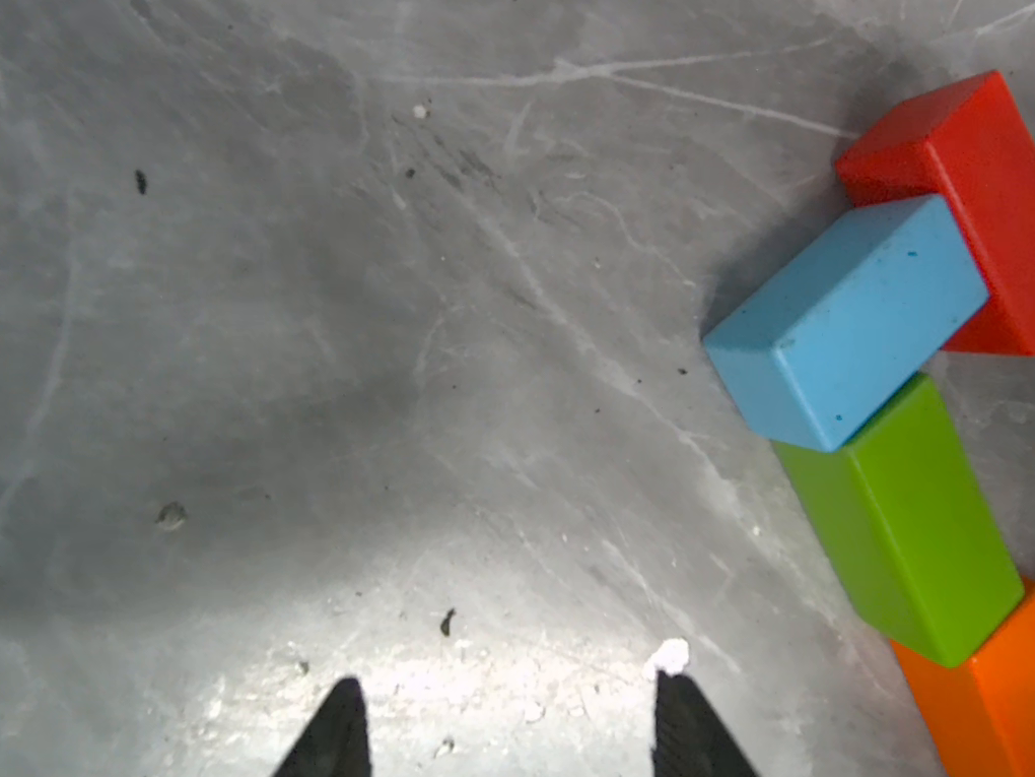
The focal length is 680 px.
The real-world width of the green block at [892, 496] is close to 1.5 inches.
